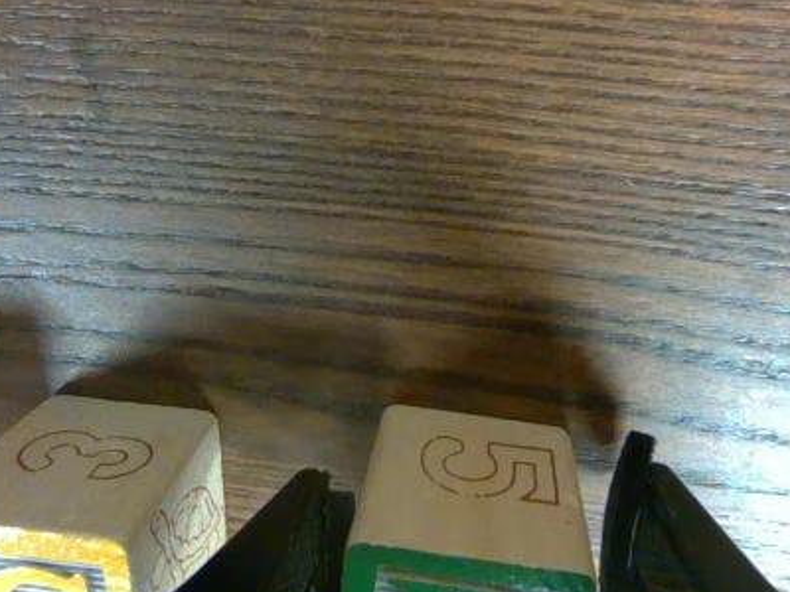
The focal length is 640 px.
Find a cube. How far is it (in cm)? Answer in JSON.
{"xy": [471, 549], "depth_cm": 7.5}
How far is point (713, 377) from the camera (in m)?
0.099
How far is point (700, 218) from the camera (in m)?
0.091
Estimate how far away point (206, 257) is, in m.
0.098
